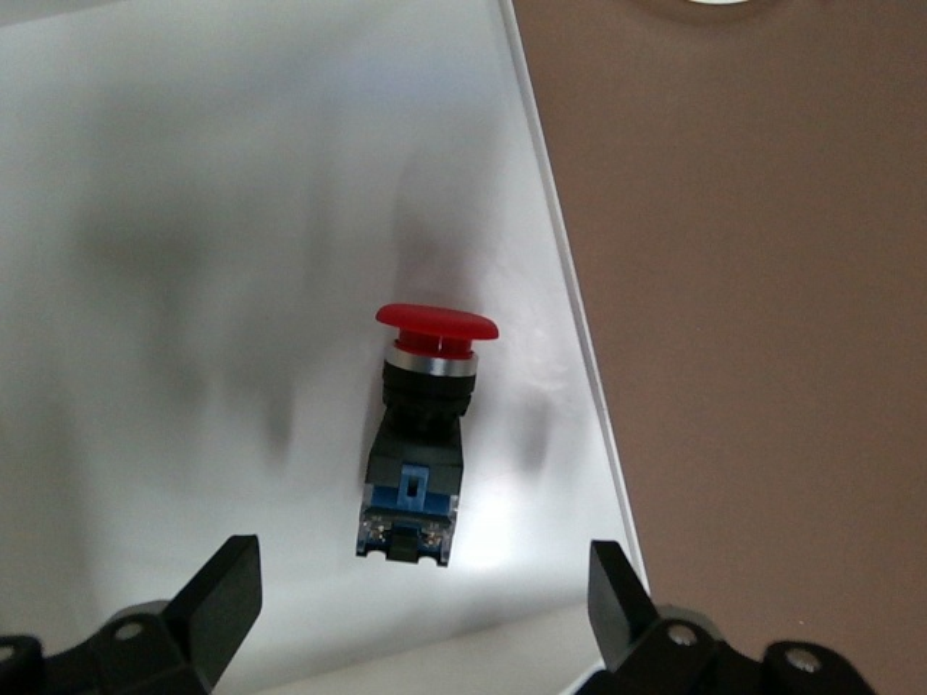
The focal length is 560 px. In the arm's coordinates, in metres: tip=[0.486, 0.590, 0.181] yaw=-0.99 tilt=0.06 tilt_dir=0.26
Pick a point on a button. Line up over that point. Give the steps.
Button: at (422, 435)
Going straight down, the gripper lands at: (432, 532)
Offset right in the picture ~ -0.003 m
Offset up in the picture ~ 0.030 m
Picture right, in the arm's axes = (cos(yaw), sin(yaw)) = (cos(-0.99), sin(-0.99)) = (0.549, -0.836)
Picture up, in the arm's axes = (-sin(yaw), cos(yaw)) = (0.836, 0.549)
Move = offset right * picture right + offset up * picture up = -0.003 * (0.549, -0.836) + 0.030 * (0.836, 0.549) = (0.023, 0.019) m
Goal = tip + move = (0.486, 0.590) + (0.023, 0.019) = (0.509, 0.609) m
Distance to move = sqrt(0.023**2 + 0.019**2) = 0.030 m
Lined up before moving (within 0.02 m)? 0.030 >= 0.02, so no
